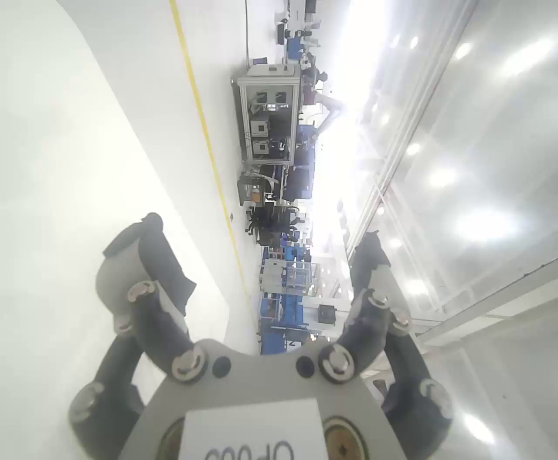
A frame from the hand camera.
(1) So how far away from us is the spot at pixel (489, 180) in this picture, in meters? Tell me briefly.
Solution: Estimated at 3.04m.
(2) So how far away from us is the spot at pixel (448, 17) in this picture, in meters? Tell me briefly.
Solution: Estimated at 3.88m.
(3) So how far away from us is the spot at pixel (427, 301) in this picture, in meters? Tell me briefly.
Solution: Estimated at 4.52m.
